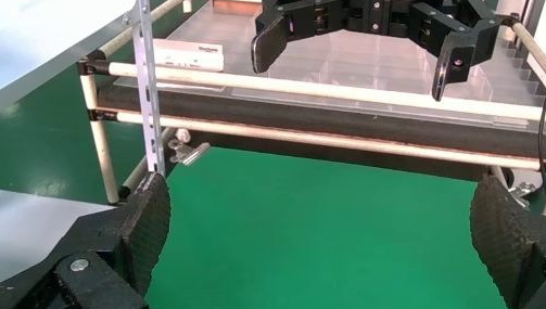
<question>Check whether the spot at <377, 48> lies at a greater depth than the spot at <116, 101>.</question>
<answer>Yes</answer>
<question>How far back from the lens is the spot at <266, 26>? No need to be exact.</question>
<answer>30 centimeters</answer>
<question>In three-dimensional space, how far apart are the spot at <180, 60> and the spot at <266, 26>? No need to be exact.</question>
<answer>89 centimeters</answer>
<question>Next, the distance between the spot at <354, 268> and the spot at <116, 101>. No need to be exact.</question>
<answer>75 centimeters</answer>
